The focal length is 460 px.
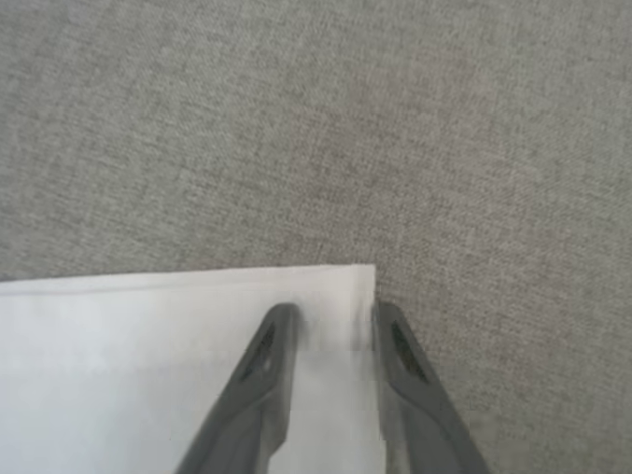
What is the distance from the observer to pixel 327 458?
0.097 meters

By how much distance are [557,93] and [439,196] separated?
0.140 feet

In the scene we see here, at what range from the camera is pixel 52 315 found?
104 millimetres

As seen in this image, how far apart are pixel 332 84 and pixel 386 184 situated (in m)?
0.029

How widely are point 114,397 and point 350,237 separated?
0.063 meters

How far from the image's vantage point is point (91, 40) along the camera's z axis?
0.121 metres

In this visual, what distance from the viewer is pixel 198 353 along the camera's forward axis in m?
0.103

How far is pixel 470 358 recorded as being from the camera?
3.99 inches

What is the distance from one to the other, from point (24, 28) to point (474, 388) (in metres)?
0.142

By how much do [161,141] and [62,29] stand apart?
0.041 metres

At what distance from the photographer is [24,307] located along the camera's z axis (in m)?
0.105

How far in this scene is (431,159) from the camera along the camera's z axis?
112 mm

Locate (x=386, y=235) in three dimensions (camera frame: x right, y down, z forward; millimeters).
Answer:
(17, 0, 108)

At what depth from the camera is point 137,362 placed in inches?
4.03

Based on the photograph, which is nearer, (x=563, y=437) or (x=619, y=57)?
(x=563, y=437)

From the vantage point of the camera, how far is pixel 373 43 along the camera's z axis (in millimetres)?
119

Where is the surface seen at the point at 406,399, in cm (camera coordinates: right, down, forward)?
(1.4, 2.6, 7.1)

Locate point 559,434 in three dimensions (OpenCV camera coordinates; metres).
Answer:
(0.055, 0.045, 0.097)

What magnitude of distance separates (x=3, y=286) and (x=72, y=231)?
0.77 inches
